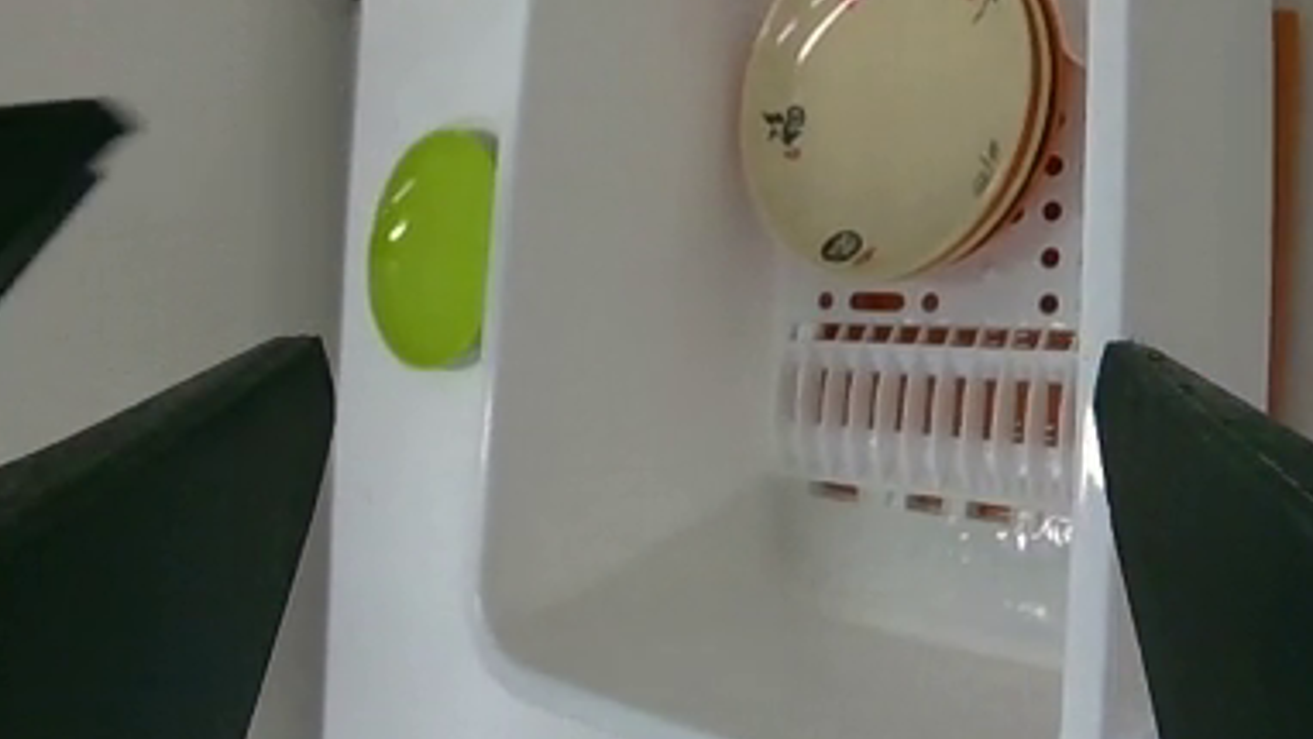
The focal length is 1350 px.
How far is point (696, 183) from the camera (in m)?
0.587
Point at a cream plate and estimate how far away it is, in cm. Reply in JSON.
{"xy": [891, 77], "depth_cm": 56.2}
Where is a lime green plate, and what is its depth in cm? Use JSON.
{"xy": [434, 207], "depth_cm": 86.3}
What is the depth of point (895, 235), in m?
0.545
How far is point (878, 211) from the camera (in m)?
0.554
